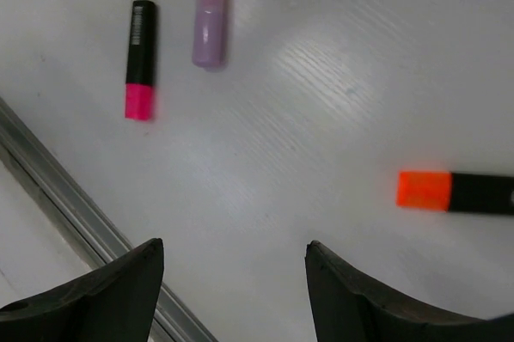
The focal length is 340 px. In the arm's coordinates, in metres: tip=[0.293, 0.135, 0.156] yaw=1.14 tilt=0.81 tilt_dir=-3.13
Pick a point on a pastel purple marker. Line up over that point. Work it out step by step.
Pastel purple marker: pixel (209, 36)
Where the gripper would land: (310, 203)
Offset right in the image ≈ -0.084 m
Offset up in the image ≈ 0.135 m
Image right, in the arm's axes = (cos(yaw), sin(yaw)) = (cos(1.14), sin(1.14)) = (0.418, 0.909)
Image up, in the arm's axes = (-sin(yaw), cos(yaw)) = (-0.909, 0.418)
Move = offset right · image right + offset up · image up = -0.084 · (0.418, 0.909) + 0.135 · (-0.909, 0.418) = (-0.158, -0.020) m
Target = tip + move = (0.293, 0.135) + (-0.158, -0.020) = (0.135, 0.115) m
Distance to move = √((-0.158)² + (-0.020)²) = 0.159 m
Lined up before moving (within 0.02 m)? 0.159 ≥ 0.02, so no
